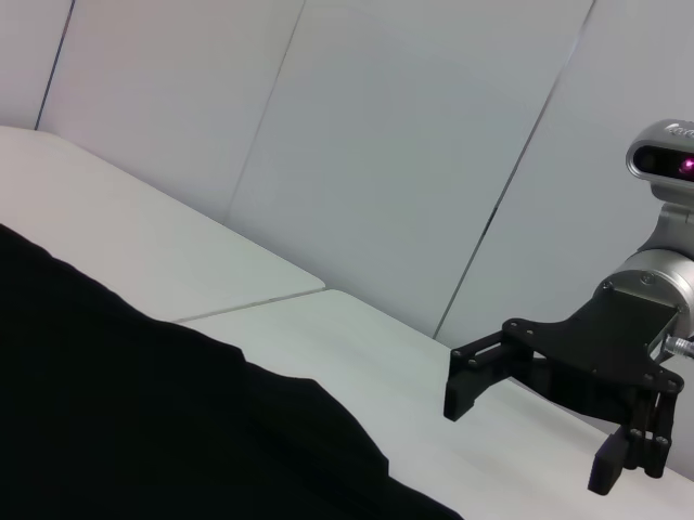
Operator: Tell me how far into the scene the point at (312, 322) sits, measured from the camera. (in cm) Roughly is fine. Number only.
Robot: 77
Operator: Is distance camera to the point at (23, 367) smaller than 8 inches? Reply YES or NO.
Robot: NO
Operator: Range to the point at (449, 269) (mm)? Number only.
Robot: 886
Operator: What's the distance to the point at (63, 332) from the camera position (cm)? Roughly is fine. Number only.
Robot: 51
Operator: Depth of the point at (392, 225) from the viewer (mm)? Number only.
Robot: 909
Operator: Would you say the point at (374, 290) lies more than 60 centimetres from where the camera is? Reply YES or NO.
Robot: YES
